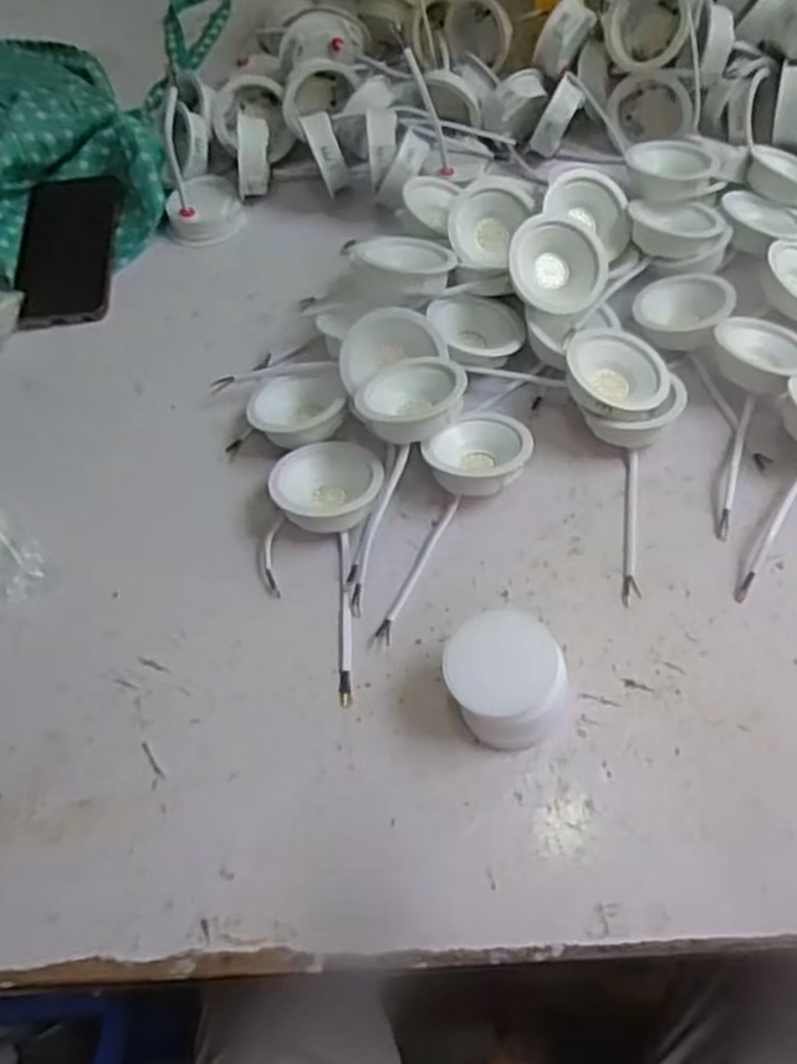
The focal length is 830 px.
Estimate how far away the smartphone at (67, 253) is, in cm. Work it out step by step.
Edge pixels: (73, 180), (58, 326)
Physical size across the view ~ 12.5 cm
Size in pixels = sqrt((73 - 58)**2 + (326 - 180)**2) = 147 px
Depth = focal length * physical size / size in pixels = 830 * 12.5 / 147 = 70.6 cm
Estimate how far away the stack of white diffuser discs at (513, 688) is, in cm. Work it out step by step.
Edge pixels: (506, 608), (506, 751)
Physical size across the view ~ 8.0 cm
Size in pixels = 751 - 608 = 143 px
Depth = focal length * physical size / size in pixels = 830 * 8.0 / 143 = 46.4 cm
